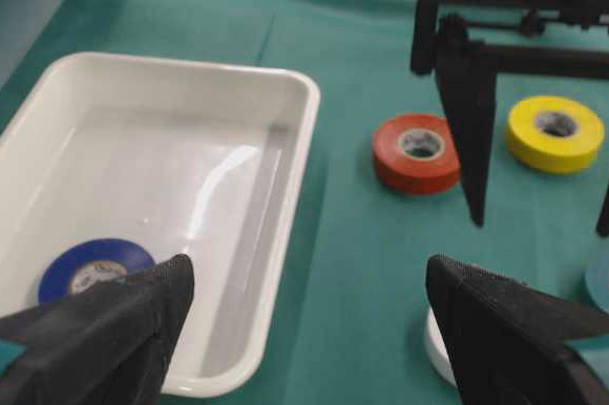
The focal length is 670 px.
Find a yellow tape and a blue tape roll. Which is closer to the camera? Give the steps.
Yellow tape: at (555, 133), depth ~ 54.1 cm
Blue tape roll: at (93, 261), depth ~ 44.1 cm
Compare the depths: 44.1 < 54.1
Closer to the camera: blue tape roll
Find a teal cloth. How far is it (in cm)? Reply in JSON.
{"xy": [345, 393], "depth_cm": 40.3}
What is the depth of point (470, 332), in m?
0.135
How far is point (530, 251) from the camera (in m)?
0.475
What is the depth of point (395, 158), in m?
0.510
